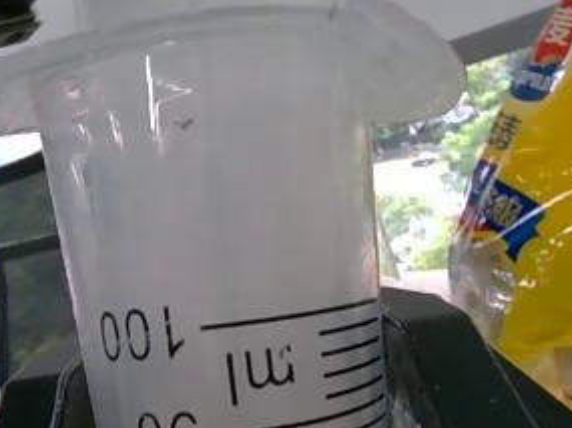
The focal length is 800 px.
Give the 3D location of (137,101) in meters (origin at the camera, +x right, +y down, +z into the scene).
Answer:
(-0.014, -0.010, 0.074)

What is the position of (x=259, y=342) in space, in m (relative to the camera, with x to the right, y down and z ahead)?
(-0.002, 0.012, 0.073)

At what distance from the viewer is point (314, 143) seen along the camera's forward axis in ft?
0.255

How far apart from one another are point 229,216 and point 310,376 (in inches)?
0.66

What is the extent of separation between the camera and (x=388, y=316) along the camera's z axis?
8.5 cm

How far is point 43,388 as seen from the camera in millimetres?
76

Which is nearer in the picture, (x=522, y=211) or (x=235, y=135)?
(x=235, y=135)

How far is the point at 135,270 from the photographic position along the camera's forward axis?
0.245 ft

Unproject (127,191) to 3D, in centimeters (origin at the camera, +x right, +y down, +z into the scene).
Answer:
(-1.5, -0.2, 7.5)

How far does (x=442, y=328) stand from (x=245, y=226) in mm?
23

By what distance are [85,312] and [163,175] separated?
0.017 meters

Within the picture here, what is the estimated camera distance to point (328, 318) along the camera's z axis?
76mm

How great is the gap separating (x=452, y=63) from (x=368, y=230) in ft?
0.059

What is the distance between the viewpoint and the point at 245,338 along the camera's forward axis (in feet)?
0.239

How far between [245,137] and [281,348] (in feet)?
0.065

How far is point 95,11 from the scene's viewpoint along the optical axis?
0.082 metres

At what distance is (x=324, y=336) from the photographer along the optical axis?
0.076 meters

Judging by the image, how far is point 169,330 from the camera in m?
0.073

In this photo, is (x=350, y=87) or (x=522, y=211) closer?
(x=350, y=87)

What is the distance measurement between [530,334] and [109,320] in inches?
11.70

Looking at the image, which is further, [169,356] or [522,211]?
[522,211]
